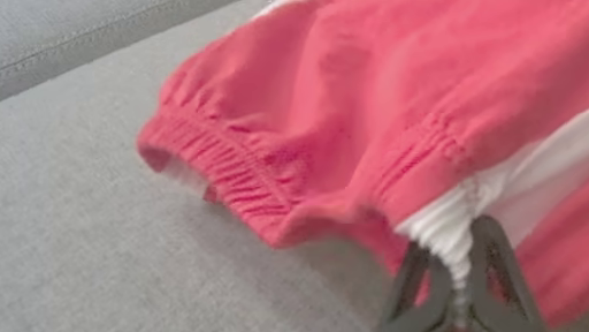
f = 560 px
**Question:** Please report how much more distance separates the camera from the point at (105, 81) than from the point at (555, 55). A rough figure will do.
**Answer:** About 26 centimetres.

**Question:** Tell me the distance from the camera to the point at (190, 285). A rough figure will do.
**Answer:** About 22 centimetres.

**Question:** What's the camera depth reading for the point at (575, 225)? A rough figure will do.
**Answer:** About 11 centimetres.

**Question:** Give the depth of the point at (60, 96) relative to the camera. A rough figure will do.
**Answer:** About 37 centimetres.

